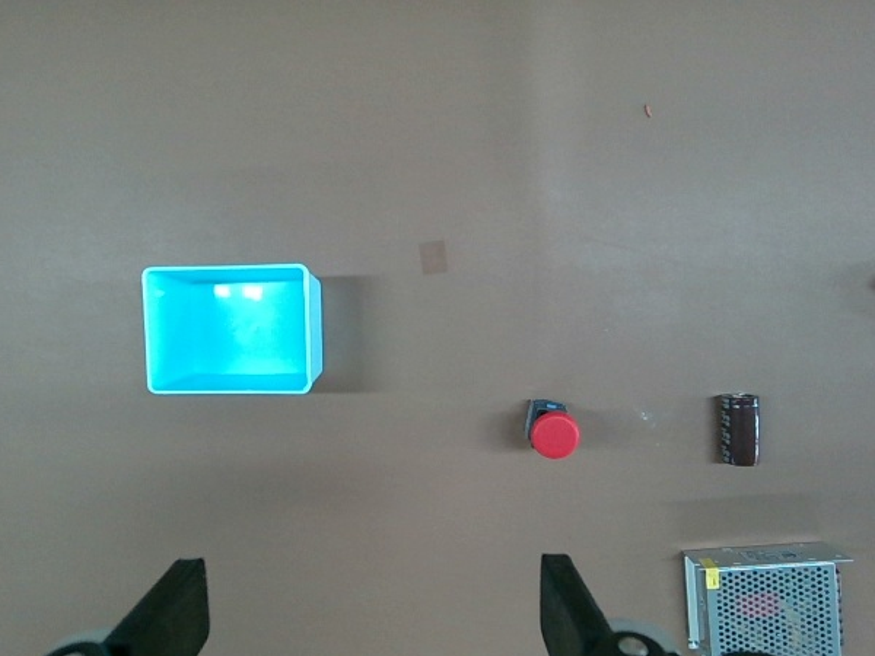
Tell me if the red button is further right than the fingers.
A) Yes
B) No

A)

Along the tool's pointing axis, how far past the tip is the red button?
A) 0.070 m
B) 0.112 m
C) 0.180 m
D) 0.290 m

D)

